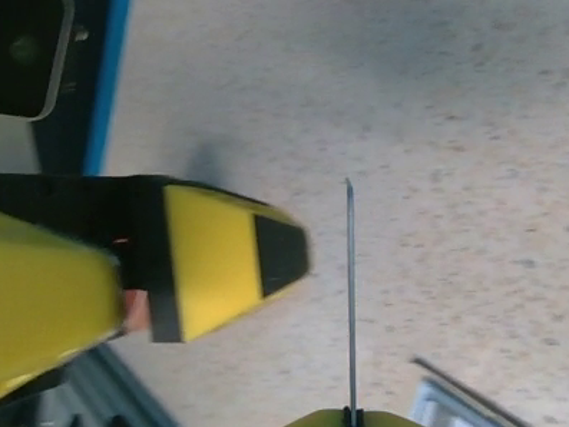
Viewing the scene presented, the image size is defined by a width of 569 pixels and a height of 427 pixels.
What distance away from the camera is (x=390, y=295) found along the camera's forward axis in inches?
12.95

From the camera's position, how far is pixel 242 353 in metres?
0.440

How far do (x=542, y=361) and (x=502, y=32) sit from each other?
167 millimetres

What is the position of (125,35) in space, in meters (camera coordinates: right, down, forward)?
(-0.173, -0.196, 0.645)

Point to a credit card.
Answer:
(351, 298)

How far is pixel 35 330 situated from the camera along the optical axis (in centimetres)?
10.5

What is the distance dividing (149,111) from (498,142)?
39.7cm

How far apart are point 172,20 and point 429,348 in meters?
0.408

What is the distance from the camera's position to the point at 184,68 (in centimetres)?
53.6

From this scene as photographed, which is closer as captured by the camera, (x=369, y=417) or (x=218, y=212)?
(x=369, y=417)

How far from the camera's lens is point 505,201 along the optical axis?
274 mm

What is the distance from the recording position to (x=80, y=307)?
10.7 centimetres

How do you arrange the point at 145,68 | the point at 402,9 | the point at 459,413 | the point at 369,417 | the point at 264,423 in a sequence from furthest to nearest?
the point at 145,68 → the point at 264,423 → the point at 402,9 → the point at 459,413 → the point at 369,417

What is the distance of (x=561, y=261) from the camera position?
0.819ft

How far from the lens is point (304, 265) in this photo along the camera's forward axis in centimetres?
17.9

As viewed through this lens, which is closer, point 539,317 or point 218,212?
point 218,212

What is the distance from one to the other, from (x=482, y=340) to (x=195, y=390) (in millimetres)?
291

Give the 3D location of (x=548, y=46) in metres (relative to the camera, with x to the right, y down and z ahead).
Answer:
(0.127, -0.081, 0.261)
